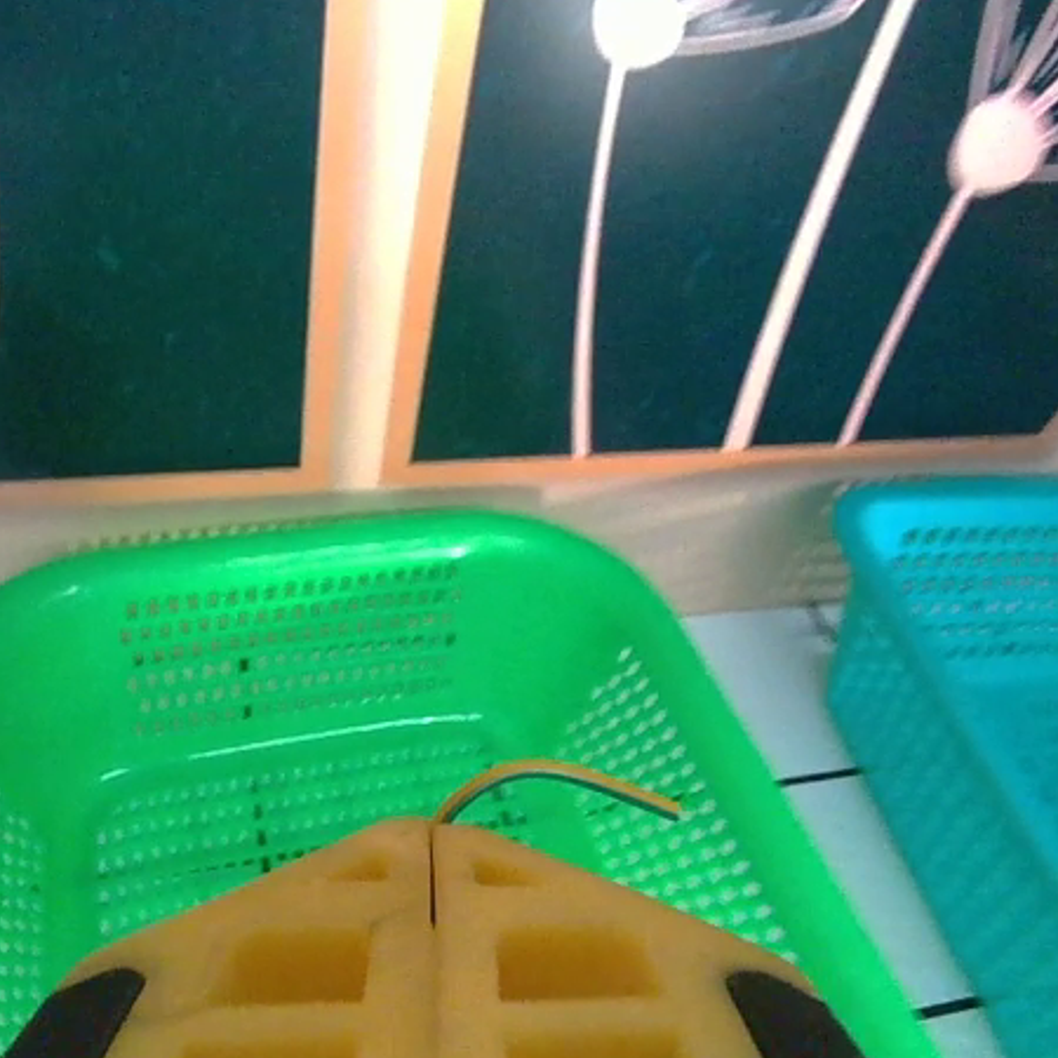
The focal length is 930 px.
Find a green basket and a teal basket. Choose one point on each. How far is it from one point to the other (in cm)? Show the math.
Green basket: at (144, 727), depth ≈ 36.8 cm
Teal basket: at (1002, 652), depth ≈ 46.6 cm
Offset in the image plane ≈ 40.5 cm
Depth offset = 46.6 − 36.8 = 9.8 cm
Distance = √(offset in the image plane² + depth offset²) = √(40.5² + 9.8²) = 41.7 cm
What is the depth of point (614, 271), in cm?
32.3
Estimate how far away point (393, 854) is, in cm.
8.3
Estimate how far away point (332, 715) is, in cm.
39.4
